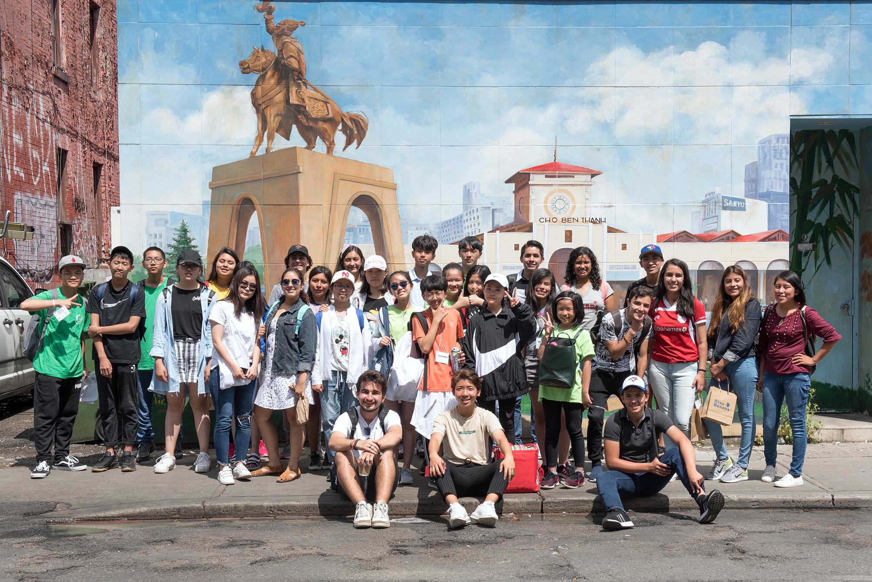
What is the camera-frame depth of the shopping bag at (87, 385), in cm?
728.9
